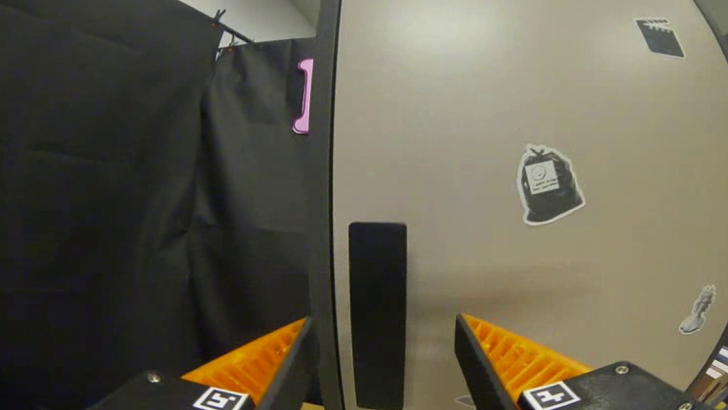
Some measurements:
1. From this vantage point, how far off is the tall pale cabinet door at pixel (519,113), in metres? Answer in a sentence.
Its depth is about 0.161 m.
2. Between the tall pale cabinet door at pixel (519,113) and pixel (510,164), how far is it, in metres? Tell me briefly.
Roughly 0.036 m in a straight line.
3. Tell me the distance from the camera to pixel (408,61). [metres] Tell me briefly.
0.179 m or so.
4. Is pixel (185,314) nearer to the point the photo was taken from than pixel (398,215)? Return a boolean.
false
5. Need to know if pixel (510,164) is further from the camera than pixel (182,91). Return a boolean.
false
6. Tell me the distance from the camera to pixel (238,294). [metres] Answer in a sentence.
It's about 0.857 m away.
